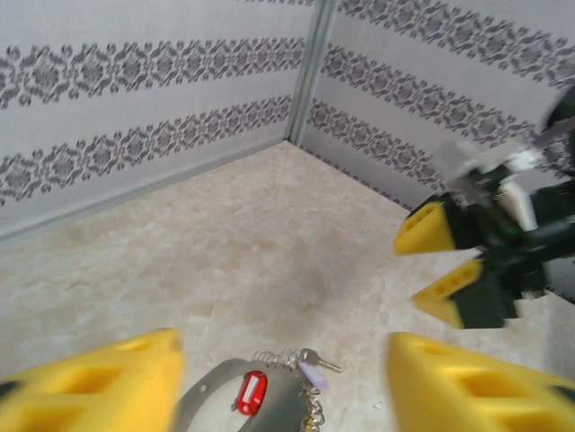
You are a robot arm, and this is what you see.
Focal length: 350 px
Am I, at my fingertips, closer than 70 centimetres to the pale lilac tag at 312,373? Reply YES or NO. YES
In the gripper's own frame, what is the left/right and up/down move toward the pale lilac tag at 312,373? right by 3.4 centimetres; down by 28.0 centimetres
